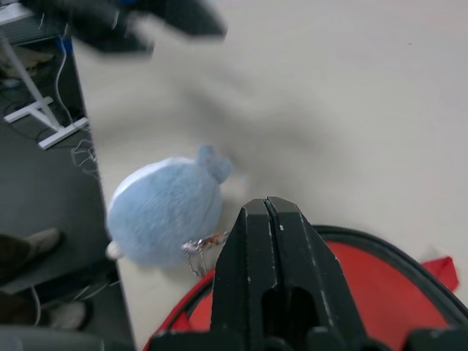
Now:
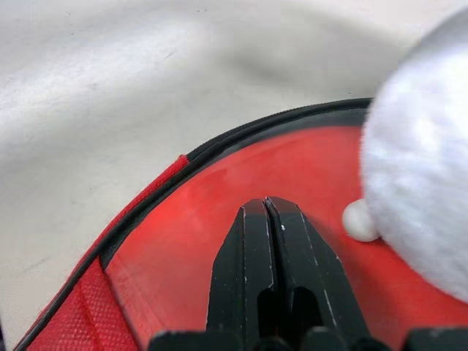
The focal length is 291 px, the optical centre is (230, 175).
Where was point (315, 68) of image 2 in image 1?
[335, 181]
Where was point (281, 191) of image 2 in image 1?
hidden
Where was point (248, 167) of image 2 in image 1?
hidden
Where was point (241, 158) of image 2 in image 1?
hidden
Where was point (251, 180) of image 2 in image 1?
hidden
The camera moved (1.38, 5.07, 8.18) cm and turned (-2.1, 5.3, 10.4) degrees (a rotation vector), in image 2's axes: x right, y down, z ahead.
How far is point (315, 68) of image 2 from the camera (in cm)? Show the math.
Match in image 1: (335, 181)
Lens distortion: small
Without the rotation = (335, 181) rotated by (2.1, -5.3, -10.4) degrees = (304, 154)
Parallax in y = 154 - 68 = 86 px
Pixels from centre = 154 - 175 = -21 px
Depth = (focal length * move down - pixels from centre * move ahead) / parallax = (291 * 5.07 - (-21) * 8.18) / 86 = (1475.37 - (-171.78)) / 86 = 1647.15 / 86 = 19.2 cm
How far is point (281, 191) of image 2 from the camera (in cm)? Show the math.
Match in image 1: hidden, so can't triangulate
Estimated depth ~ 11.0 cm
